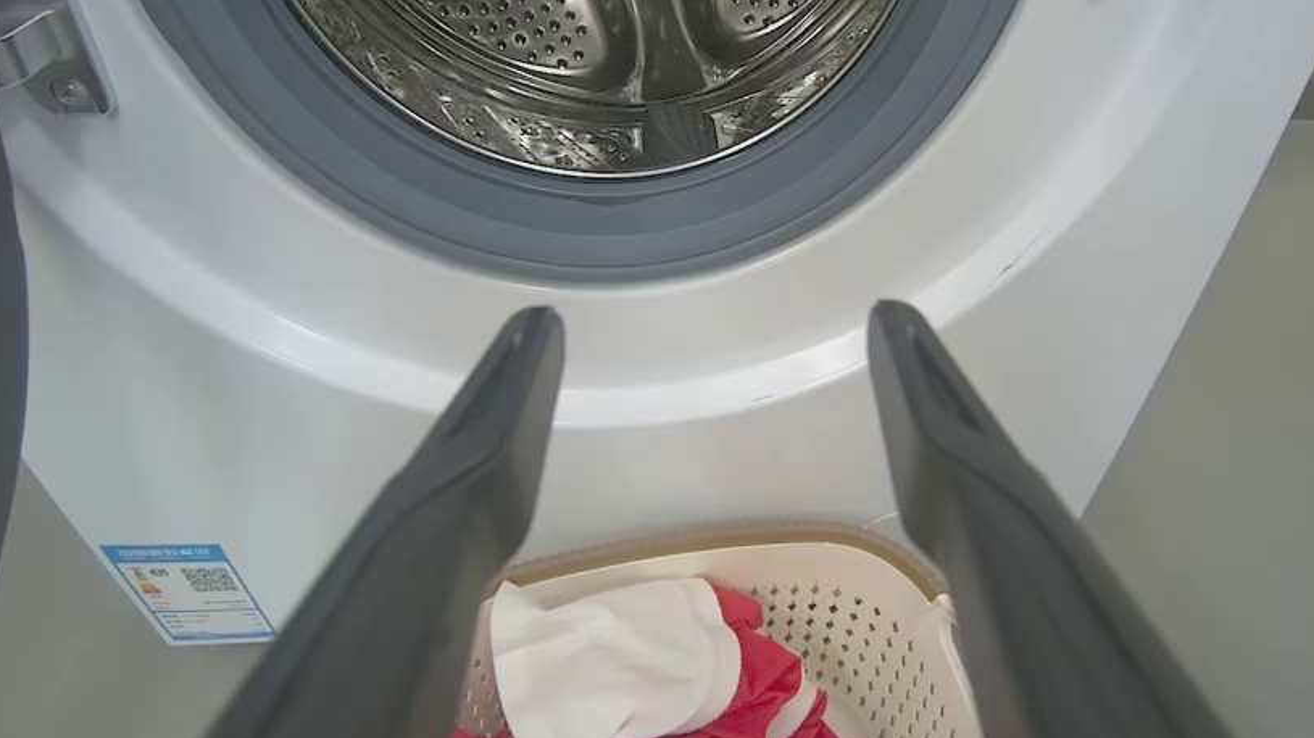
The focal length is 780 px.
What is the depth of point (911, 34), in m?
0.337
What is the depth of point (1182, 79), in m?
0.321
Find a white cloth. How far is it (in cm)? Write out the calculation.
Location: (616, 666)
Opposite edges: (498, 691), (737, 685)
Size in pixels = √((737 - 498)² + (691 - 685)²) = 239 px
True size ≈ 12.5 cm
Depth = focal length × true size / size in pixels = 780 × 12.5 / 239 = 40.8 cm
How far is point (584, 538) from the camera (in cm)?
48.3
